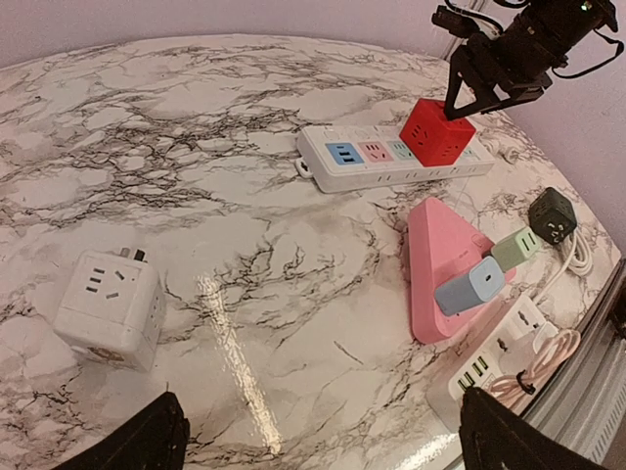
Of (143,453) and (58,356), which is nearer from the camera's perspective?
(143,453)

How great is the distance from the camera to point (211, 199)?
0.293 m

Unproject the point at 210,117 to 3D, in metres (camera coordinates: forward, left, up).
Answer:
(0.363, 0.130, 0.149)

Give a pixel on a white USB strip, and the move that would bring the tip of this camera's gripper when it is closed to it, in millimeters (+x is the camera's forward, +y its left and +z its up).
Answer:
(489, 352), offset (149, -142, -40)

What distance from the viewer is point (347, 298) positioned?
27.3 cm

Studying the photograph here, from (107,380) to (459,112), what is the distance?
0.398 m

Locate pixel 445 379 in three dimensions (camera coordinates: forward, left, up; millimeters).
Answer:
(227, -97, -106)

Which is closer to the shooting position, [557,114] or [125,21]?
[125,21]

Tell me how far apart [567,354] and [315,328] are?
0.183 metres

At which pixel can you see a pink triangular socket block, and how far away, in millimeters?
[440, 255], 276 millimeters

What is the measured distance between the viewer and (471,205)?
0.407 m

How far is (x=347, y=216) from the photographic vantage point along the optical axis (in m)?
0.327

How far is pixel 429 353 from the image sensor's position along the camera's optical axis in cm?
26.2

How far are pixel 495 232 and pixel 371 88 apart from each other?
1.040 ft

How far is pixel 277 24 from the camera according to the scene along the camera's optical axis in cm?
56.5

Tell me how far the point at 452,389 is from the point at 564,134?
0.730m

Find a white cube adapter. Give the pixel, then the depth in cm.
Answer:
[108, 308], 15.7 cm

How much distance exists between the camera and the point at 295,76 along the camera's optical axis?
1.561 feet

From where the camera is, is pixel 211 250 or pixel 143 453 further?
pixel 211 250

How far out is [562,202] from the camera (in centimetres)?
39.5
